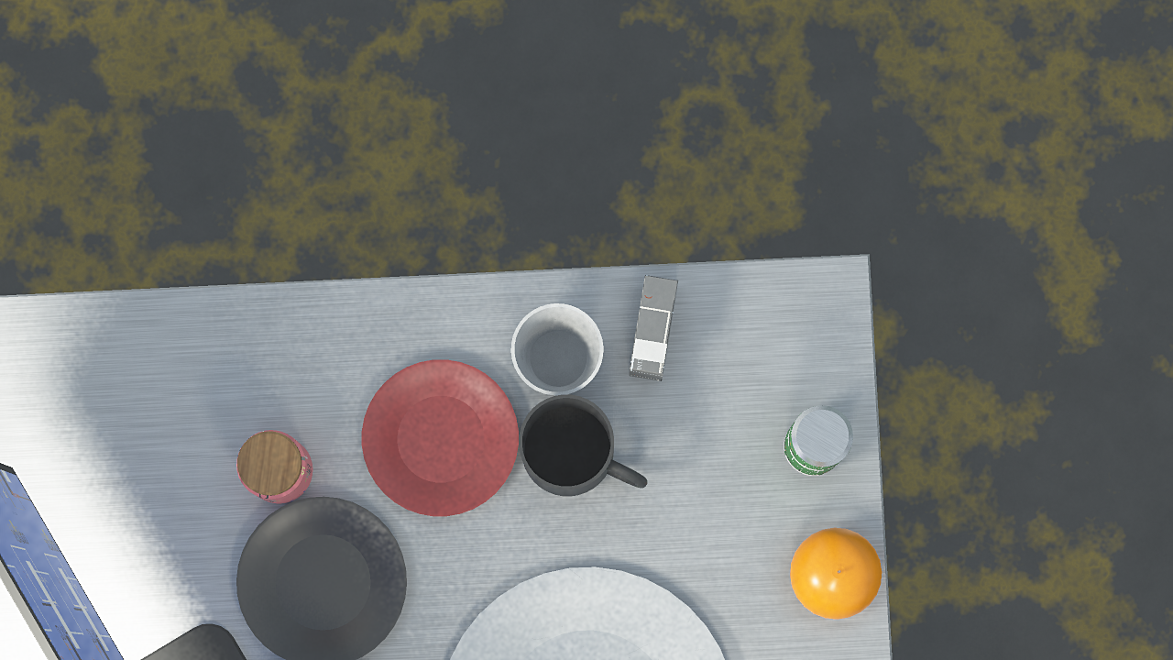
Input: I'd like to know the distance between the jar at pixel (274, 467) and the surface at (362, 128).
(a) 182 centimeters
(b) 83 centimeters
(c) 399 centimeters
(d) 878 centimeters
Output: (b) 83 centimeters
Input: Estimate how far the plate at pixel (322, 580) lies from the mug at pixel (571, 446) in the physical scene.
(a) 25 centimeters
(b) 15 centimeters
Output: (a) 25 centimeters
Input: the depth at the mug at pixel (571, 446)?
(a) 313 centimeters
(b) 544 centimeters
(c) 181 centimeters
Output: (a) 313 centimeters
